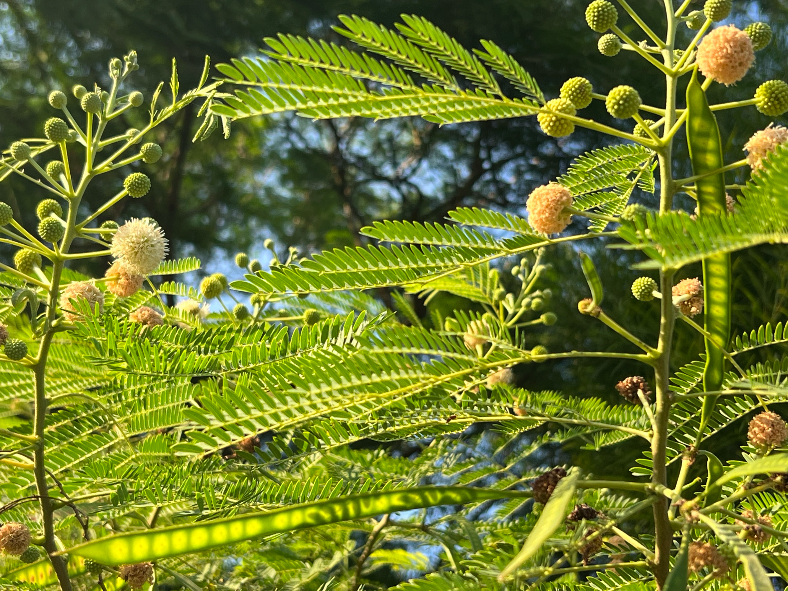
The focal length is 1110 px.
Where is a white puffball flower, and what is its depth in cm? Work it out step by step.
Position in the image: (139, 246)
Endpoints: (122, 225), (157, 266)
Apparent span = sqrt((157 - 122)^2 + (266 - 225)^2) = 54 px
True span ≈ 1.9 cm
Depth = focal length * true span / apparent span = 1110 * 1.9 / 54 = 39.1 cm
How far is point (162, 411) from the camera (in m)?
0.368
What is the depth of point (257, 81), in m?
0.280
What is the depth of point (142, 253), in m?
0.390
